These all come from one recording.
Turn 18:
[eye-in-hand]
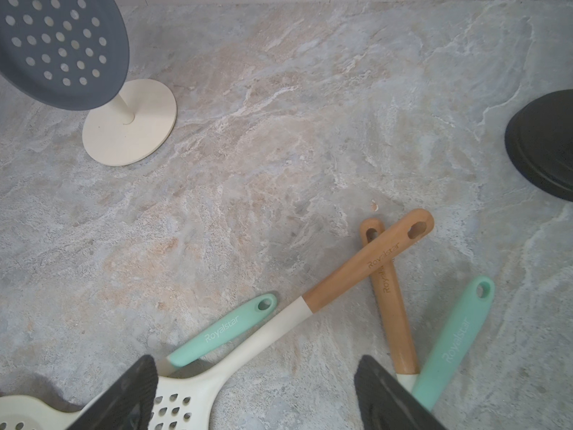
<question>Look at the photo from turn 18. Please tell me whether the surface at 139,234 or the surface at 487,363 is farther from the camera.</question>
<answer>The surface at 139,234.</answer>
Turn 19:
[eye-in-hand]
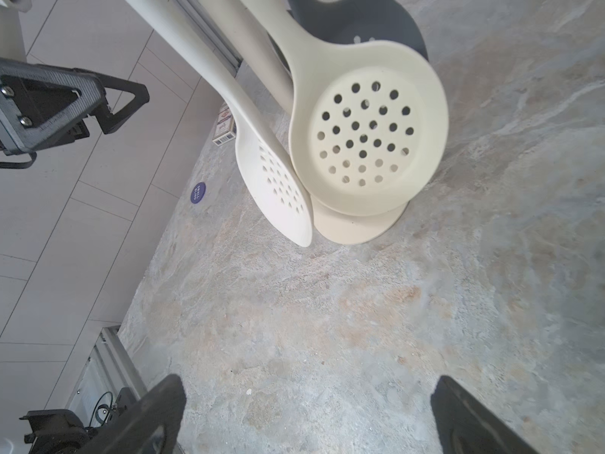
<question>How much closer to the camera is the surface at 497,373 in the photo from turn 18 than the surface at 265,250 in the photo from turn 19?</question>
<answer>19.6 cm.</answer>
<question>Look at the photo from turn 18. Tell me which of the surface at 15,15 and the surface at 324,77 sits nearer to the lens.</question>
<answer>The surface at 15,15.</answer>
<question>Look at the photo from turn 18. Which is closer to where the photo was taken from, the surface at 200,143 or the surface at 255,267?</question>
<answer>The surface at 255,267.</answer>
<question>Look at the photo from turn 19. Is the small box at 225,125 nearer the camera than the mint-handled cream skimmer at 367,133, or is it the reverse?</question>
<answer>The mint-handled cream skimmer.</answer>
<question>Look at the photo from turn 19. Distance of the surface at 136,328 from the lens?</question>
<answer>Roughly 55.6 cm.</answer>
